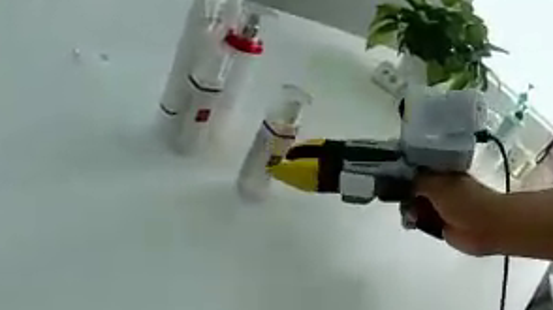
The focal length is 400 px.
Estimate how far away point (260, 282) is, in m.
0.32
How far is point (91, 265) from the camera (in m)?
0.27
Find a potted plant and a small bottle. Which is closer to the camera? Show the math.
Potted plant: pixel (437, 32), depth: about 91.0 cm
Small bottle: pixel (275, 138), depth: about 36.8 cm
Depths: 36.8 < 91.0
Answer: small bottle
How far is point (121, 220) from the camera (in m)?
0.31
